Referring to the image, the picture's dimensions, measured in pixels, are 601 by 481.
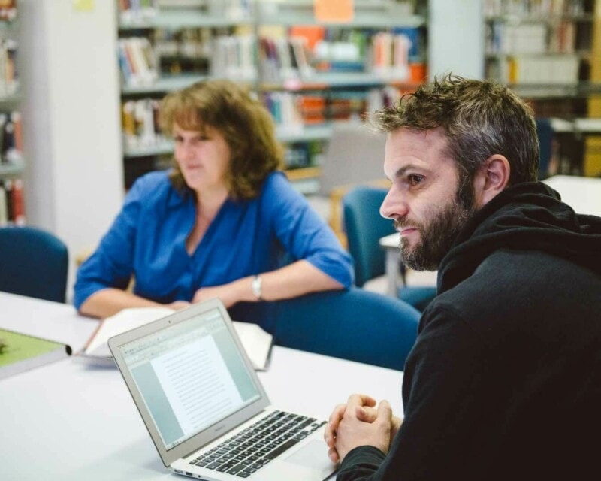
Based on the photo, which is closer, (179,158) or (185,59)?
(179,158)

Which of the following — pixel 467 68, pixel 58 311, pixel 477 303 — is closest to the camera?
pixel 477 303

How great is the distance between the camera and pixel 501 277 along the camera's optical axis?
100 cm

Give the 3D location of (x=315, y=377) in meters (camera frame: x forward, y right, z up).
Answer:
(1.76, 0.03, -0.30)

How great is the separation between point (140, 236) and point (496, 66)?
232 inches

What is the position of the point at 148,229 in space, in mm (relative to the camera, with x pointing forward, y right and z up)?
(2412, -457, 33)

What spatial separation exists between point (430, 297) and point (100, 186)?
2.13 metres

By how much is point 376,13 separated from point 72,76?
9.93ft

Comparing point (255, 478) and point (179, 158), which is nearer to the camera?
point (255, 478)

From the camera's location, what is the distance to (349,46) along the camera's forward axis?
6320mm

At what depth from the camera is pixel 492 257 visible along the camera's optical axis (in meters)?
1.05

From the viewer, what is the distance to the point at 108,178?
15.0ft

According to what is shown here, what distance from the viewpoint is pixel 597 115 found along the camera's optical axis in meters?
8.08

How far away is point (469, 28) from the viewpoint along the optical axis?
278 inches

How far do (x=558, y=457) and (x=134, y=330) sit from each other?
0.75 m

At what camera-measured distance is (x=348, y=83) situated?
246 inches

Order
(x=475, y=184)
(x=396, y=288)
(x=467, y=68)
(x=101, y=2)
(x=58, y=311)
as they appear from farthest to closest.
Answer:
(x=467, y=68), (x=101, y=2), (x=396, y=288), (x=58, y=311), (x=475, y=184)

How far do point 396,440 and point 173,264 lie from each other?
1.42m

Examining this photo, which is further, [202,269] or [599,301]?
[202,269]

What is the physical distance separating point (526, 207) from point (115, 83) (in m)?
3.78

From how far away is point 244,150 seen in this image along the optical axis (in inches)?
94.7

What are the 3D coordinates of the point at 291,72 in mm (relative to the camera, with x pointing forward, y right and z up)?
(5699, -67, 1193)

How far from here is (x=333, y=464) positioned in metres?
1.32
